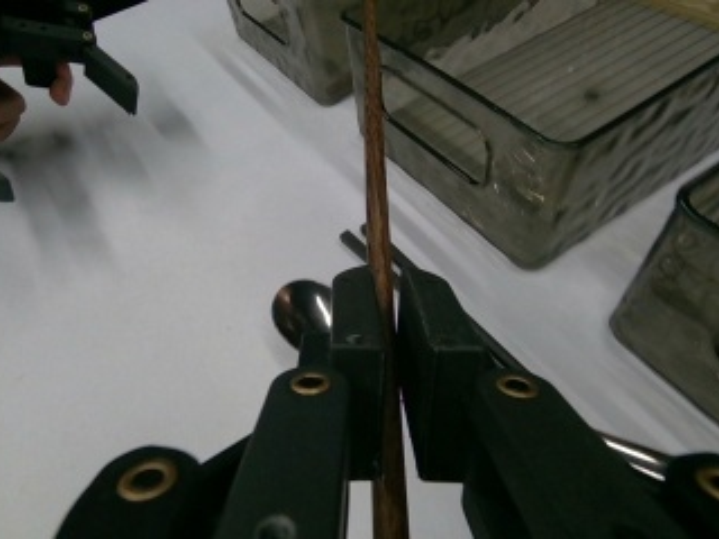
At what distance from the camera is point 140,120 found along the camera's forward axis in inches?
14.21

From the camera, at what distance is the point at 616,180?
21.8cm

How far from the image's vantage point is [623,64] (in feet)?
1.072

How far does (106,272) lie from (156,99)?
0.172 metres

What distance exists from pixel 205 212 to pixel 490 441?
0.260 m

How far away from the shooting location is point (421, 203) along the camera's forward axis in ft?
0.896

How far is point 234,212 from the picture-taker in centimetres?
28.8

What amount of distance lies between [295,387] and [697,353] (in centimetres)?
16.8

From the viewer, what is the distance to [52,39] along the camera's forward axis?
27.6cm

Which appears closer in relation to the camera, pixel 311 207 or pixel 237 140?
pixel 311 207

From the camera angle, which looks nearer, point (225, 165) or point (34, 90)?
point (225, 165)

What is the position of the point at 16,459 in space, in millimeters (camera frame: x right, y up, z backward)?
(-153, -85, -209)

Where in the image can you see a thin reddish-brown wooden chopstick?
(374,169)

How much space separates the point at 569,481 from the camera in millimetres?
52

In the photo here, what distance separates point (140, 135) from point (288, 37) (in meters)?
0.129

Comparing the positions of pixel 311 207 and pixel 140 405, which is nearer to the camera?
pixel 140 405

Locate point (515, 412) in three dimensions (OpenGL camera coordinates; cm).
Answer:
(2.0, -1.9, -6.4)

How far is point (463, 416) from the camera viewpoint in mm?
74
